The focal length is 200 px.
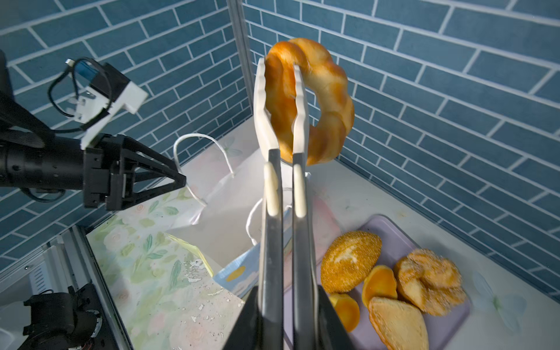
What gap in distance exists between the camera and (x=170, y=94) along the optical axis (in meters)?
0.62

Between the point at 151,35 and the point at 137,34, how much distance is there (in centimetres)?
3.3

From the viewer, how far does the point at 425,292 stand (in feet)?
1.30

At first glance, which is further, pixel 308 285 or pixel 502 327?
pixel 502 327

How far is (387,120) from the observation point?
1.570 ft

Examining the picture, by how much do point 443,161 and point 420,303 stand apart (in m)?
0.29

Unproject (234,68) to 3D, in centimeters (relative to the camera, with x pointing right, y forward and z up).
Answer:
(-18.8, 73.9, 40.4)

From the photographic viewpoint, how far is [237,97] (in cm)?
81.4

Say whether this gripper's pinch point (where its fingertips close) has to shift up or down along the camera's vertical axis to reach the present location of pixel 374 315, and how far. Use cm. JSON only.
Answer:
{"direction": "down", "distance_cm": 19.9}

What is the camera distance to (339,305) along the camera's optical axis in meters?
0.41

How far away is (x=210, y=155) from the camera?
0.75 m

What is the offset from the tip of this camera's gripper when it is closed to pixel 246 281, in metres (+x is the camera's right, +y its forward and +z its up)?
(-0.062, 0.231, -0.101)

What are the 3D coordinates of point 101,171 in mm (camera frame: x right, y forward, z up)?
(-200, 214, 12)

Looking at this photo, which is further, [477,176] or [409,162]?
[409,162]

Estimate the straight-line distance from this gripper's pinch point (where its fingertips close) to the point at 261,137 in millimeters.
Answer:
86

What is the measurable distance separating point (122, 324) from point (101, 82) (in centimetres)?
52.5

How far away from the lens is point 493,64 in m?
0.31

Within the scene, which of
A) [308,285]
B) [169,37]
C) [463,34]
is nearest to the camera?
[308,285]

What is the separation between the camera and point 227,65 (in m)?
0.71

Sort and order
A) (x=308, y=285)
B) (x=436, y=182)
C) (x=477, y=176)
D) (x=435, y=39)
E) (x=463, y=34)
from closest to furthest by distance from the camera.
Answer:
(x=308, y=285) < (x=463, y=34) < (x=435, y=39) < (x=477, y=176) < (x=436, y=182)

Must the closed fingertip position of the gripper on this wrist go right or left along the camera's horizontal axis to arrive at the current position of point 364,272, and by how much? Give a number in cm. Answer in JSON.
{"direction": "right", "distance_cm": 17.8}

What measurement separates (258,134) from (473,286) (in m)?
0.64

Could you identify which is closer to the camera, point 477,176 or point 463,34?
point 463,34

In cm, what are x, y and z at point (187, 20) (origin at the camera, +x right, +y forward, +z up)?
(-27.4, 55.7, 43.1)

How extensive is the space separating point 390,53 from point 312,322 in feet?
1.58

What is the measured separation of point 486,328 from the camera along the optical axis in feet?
1.39
